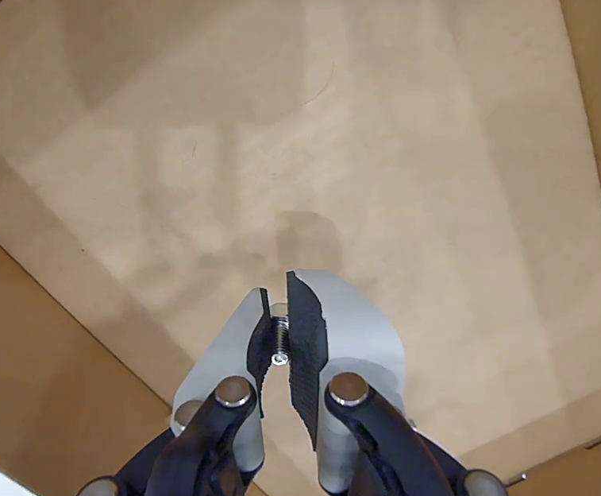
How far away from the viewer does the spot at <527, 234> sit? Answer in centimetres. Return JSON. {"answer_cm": 15.0}
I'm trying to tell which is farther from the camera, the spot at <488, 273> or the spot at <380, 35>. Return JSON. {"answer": "spot at <488, 273>"}
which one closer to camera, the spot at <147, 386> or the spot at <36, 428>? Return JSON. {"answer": "spot at <36, 428>"}
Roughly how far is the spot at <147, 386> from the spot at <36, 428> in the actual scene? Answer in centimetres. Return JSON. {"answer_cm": 5.4}
